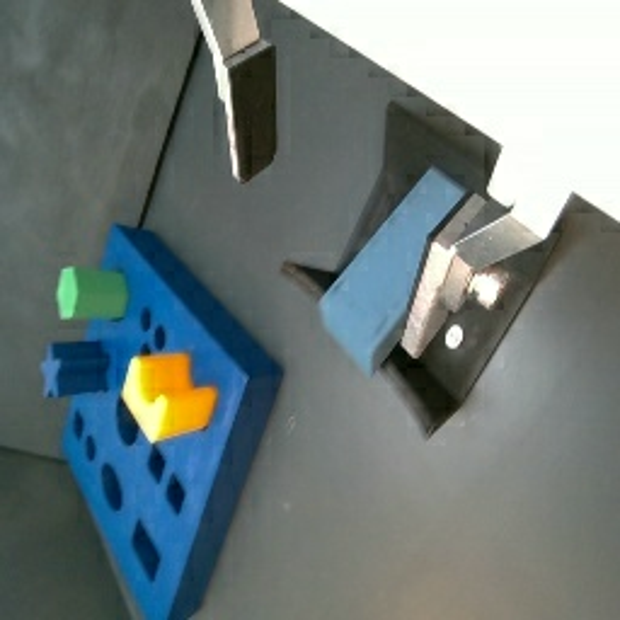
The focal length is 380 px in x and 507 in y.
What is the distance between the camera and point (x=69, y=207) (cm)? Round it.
44 cm from the camera.

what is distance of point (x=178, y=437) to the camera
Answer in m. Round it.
Depth: 0.35 m.

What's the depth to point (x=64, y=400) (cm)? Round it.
Around 52 cm.

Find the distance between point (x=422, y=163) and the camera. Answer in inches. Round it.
Estimated at 10 in.

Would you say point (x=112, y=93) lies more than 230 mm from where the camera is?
yes

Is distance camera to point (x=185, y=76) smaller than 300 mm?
no

